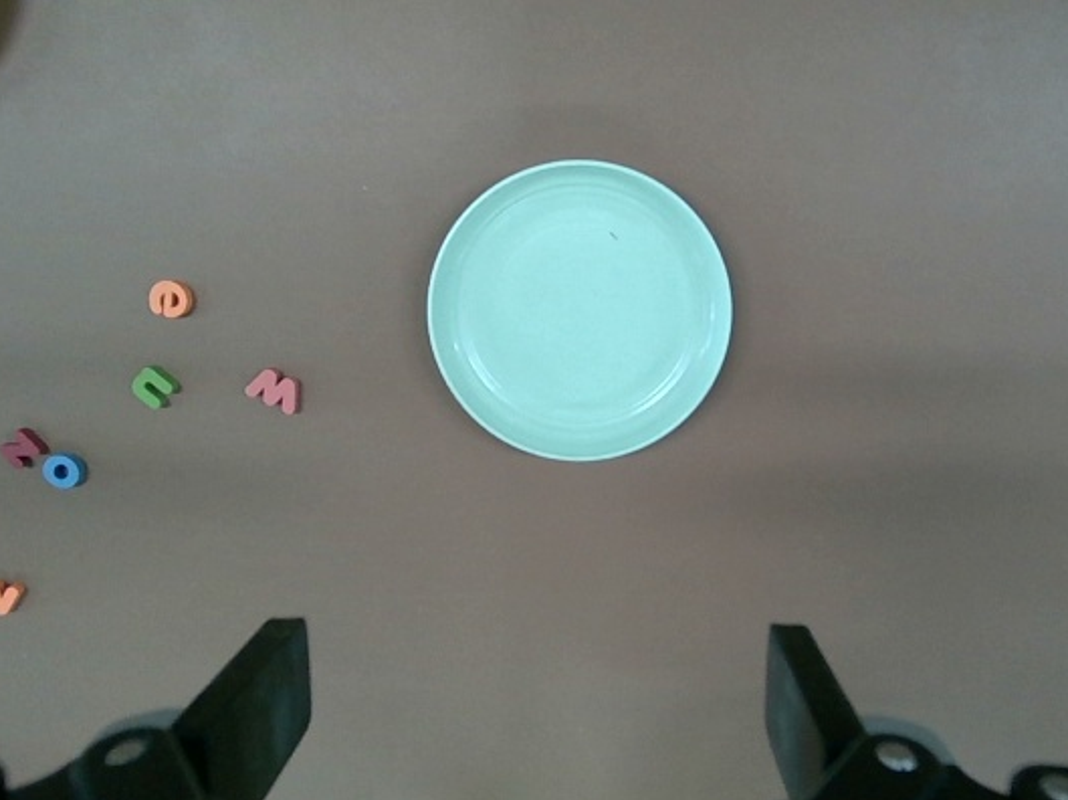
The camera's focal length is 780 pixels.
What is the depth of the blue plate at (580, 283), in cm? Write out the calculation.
True size: about 19.8 cm
Edges: (429, 311), (731, 311)
Size in the image = 731 - 429 = 302 px
Depth = focal length * true size / size in the image = 780 * 19.8 / 302 = 51.1 cm
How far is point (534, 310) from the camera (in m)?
0.529
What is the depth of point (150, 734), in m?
0.111
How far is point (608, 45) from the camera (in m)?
0.500
